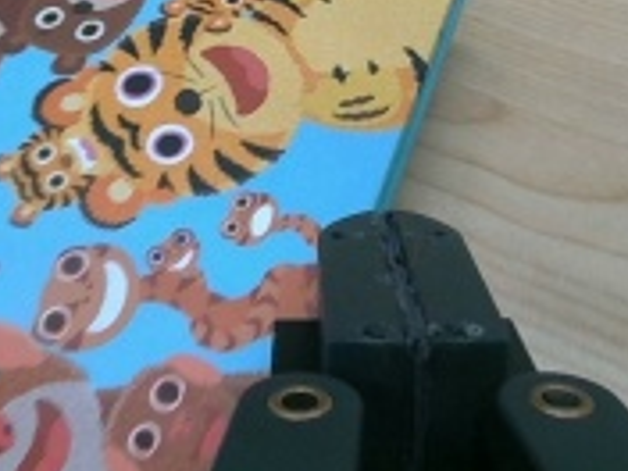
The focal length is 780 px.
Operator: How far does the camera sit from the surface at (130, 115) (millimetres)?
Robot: ~142 mm
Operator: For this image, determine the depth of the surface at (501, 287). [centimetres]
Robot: ~13 cm
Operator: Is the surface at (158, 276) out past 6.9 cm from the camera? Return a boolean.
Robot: True
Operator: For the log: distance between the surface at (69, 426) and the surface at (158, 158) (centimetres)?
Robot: ~6 cm
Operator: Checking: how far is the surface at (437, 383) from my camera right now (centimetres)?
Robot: ~7 cm
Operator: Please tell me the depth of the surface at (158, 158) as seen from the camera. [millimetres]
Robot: ~137 mm
